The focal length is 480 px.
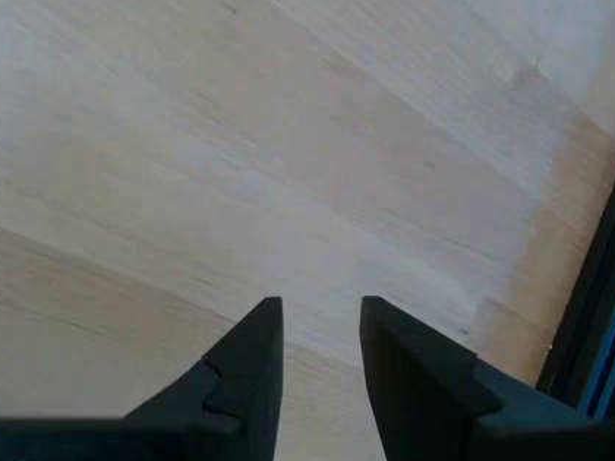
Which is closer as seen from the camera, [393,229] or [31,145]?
[31,145]

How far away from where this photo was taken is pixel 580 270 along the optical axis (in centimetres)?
23.2

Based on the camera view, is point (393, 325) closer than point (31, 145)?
Yes

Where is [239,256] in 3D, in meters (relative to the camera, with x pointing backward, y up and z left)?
(-0.154, -0.009, 0.022)

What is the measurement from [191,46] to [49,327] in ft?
0.302

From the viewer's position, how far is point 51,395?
0.130m

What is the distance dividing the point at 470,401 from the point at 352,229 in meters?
0.113

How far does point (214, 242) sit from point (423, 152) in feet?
0.290

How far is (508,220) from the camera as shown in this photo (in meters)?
0.208

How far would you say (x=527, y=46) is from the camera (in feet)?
0.671

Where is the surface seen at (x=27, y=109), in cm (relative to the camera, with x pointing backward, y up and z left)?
(-12.2, 3.3, 7.5)

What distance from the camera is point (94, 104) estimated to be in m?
0.130

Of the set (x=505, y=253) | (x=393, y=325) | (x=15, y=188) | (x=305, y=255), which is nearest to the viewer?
(x=393, y=325)

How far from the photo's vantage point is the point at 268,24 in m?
0.152

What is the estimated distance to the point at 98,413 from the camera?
0.449 feet

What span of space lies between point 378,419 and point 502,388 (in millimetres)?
33

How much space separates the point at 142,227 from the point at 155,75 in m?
0.045

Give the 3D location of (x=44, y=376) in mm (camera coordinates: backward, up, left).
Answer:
(-129, -42, 75)

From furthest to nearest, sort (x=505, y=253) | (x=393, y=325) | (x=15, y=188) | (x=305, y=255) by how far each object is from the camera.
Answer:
(x=505, y=253), (x=305, y=255), (x=15, y=188), (x=393, y=325)

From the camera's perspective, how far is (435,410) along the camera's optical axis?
0.225 ft

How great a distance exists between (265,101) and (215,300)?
0.066 m

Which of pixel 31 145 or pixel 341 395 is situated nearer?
pixel 31 145

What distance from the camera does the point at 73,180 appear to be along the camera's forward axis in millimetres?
129
